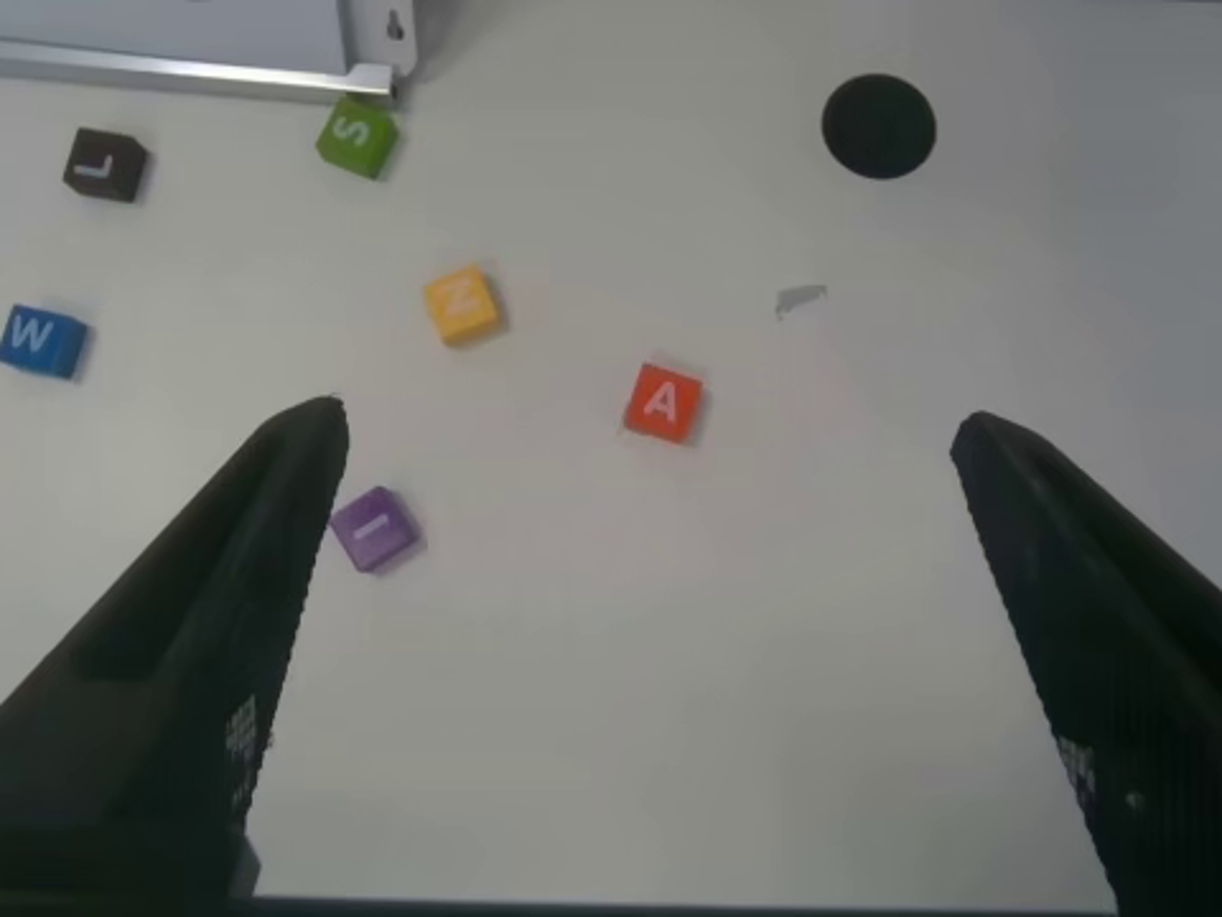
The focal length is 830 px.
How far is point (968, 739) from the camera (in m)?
0.38
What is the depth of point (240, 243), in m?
0.42
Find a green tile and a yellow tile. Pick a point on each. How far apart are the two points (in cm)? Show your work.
Green tile: pixel (362, 131), depth ≈ 40.7 cm
Yellow tile: pixel (464, 309), depth ≈ 39.4 cm
Difference across the image ≈ 10.5 cm
Depth difference = 40.7 − 39.4 = 1.3 cm
Straight-line distance = √(difference across the image² + depth difference²) = √(10.5² + 1.3²) = 10.6 cm
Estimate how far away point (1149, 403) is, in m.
0.40
